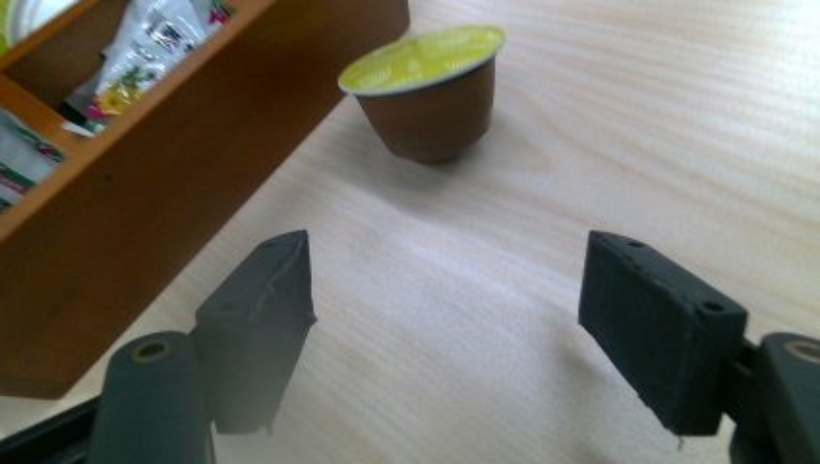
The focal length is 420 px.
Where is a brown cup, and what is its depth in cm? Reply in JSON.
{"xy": [428, 120], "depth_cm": 12.3}
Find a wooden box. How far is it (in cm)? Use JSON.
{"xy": [109, 227], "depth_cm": 11.6}
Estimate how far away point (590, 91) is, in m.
0.158
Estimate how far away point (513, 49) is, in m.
0.174
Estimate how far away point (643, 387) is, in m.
0.075
